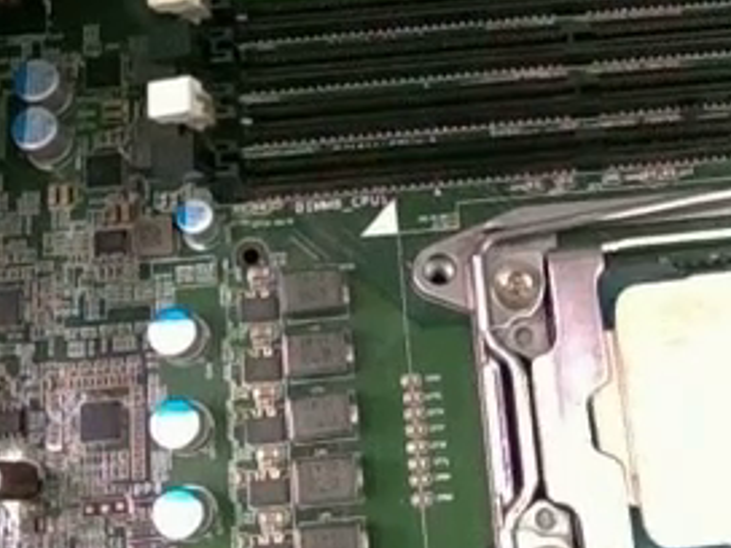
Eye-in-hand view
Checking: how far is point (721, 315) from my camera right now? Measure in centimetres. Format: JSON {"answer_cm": 17.3}
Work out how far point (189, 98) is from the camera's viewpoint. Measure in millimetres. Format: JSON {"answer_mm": 176}
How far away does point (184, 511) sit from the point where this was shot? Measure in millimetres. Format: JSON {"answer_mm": 172}
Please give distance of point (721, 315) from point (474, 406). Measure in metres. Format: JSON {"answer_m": 0.044}
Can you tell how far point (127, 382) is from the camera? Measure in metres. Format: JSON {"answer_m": 0.185}
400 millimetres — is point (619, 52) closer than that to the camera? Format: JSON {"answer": true}
